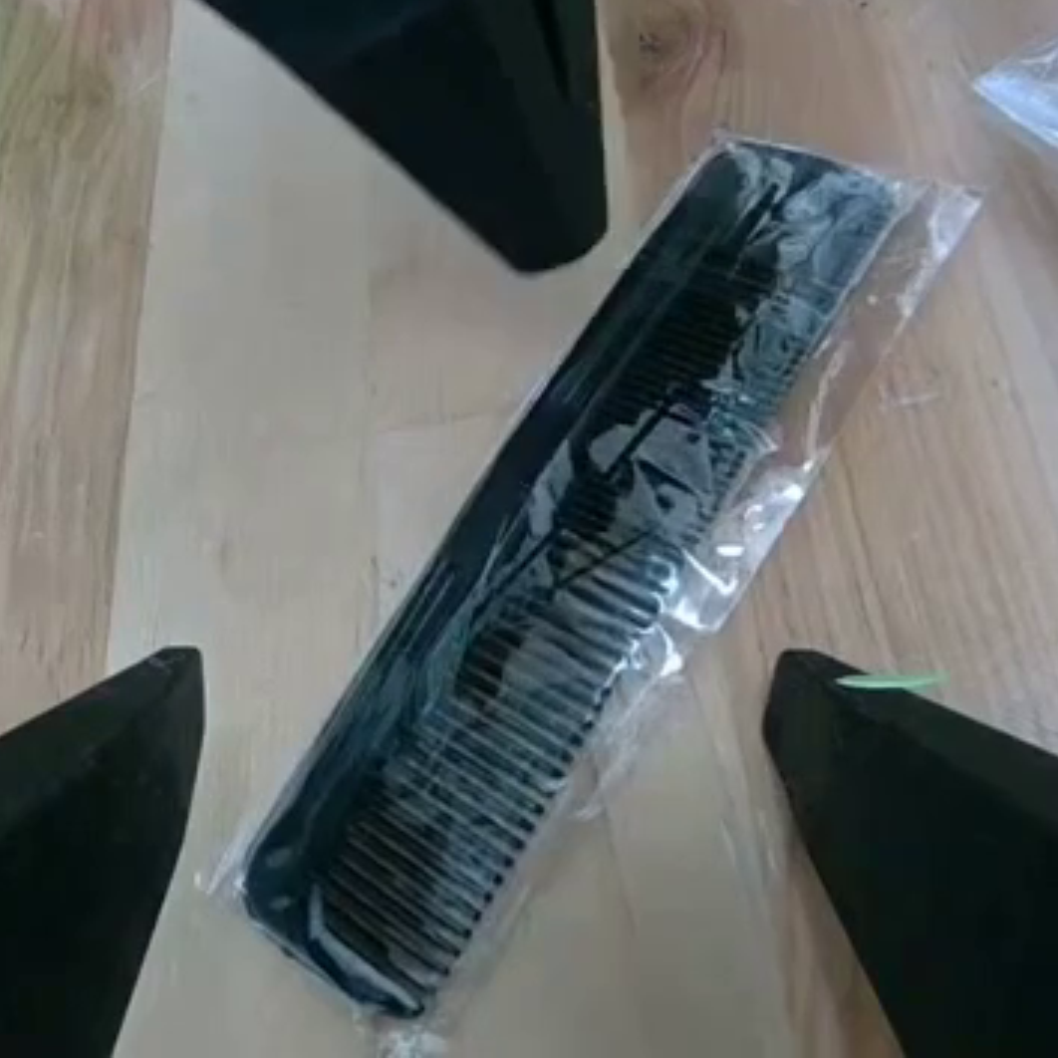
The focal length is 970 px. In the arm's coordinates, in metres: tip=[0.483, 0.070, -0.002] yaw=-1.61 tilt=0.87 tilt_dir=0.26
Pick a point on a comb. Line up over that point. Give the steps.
Comb: pixel (596, 566)
Spot straight below the gripper: (523, 720)
Gap right in the image ≈ 0.011 m
Gap up in the image ≈ 0.019 m
Image right, in the arm's axes = (cos(yaw), sin(yaw)) = (cos(-1.61), sin(-1.61)) = (-0.039, -0.999)
Image up, in the arm's axes = (-sin(yaw), cos(yaw)) = (0.999, -0.039)
Move = gap right * image right + gap up * image up = 0.011 * (-0.039, -0.999) + 0.019 * (0.999, -0.039) = (0.019, -0.012) m
Target = tip + move = (0.483, 0.070) + (0.019, -0.012) = (0.502, 0.058) m
Distance to move = sqrt(0.019^2 + (-0.012)^2) = 0.022 m
Lined up before moving (within 0.02 m)? 0.022 >= 0.02, so no
